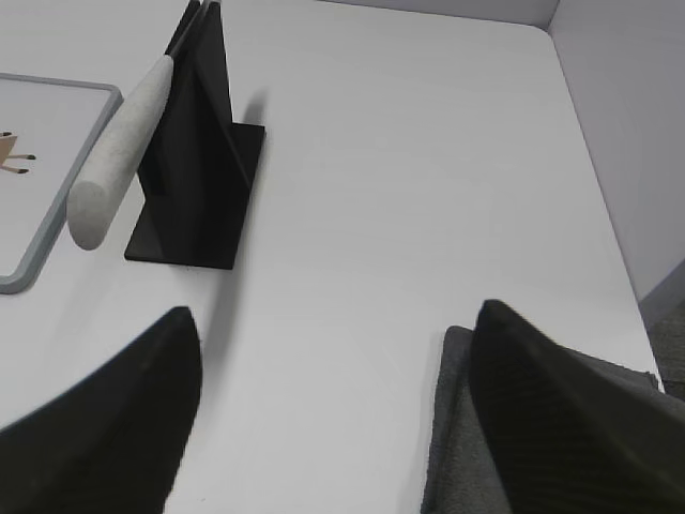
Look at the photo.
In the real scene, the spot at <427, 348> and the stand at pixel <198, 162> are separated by 20.7 cm, point to point.
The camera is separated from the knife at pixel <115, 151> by 24.9 cm.
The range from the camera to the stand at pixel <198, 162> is 37.4 cm.
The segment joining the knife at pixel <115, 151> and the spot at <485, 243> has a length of 28.6 cm.
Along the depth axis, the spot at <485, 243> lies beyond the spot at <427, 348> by 6.1 cm.
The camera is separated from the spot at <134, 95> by 28.2 cm.
